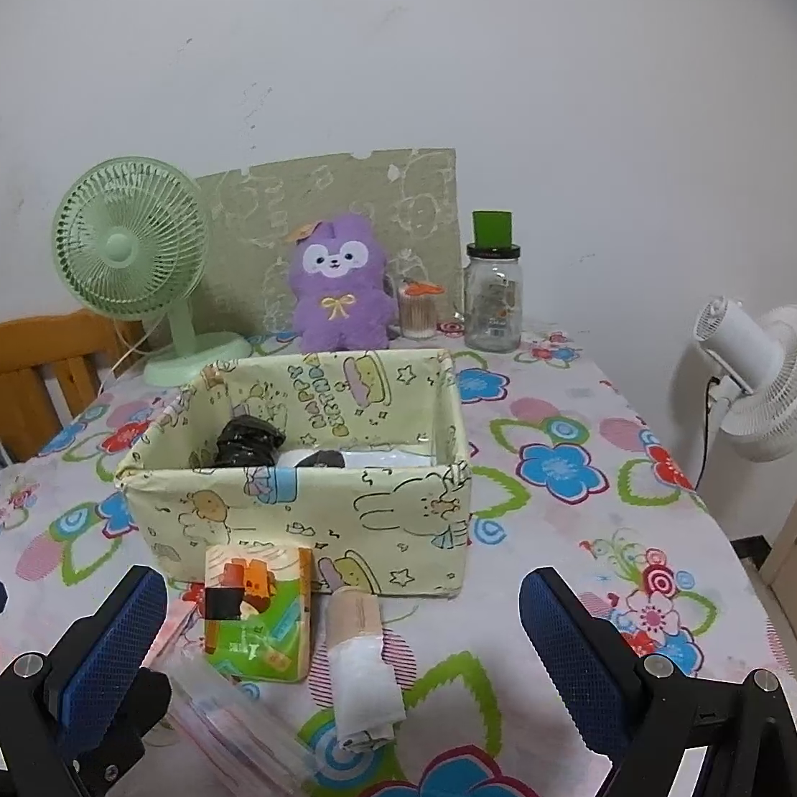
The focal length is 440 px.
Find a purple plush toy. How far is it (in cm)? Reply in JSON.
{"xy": [342, 282], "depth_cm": 55.9}
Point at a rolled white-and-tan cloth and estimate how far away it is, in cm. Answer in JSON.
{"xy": [360, 663], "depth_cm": 20.2}
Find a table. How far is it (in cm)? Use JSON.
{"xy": [669, 544], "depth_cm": 25.0}
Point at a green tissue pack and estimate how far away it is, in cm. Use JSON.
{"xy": [258, 612], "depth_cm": 21.4}
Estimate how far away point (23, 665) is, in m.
0.06
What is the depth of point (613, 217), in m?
0.55
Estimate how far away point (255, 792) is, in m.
0.15
